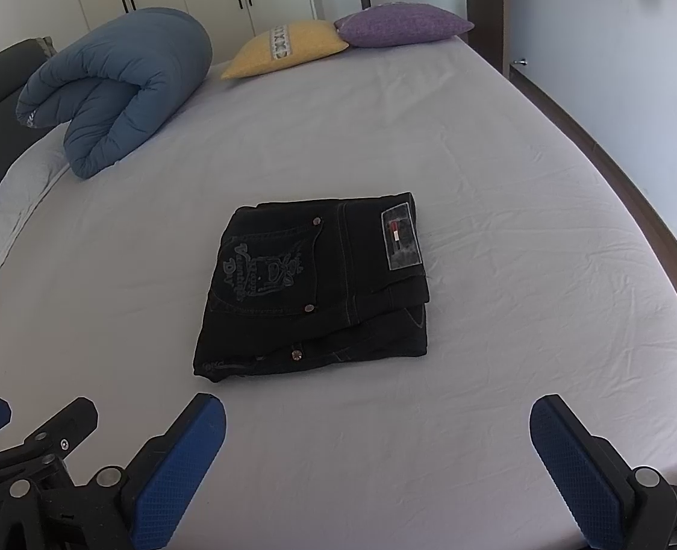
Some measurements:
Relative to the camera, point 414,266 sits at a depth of 14.7 in.
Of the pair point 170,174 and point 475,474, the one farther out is point 170,174.
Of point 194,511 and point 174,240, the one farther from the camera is point 174,240.
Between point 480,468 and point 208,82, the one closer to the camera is point 480,468.
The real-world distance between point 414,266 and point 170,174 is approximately 23.1 in.
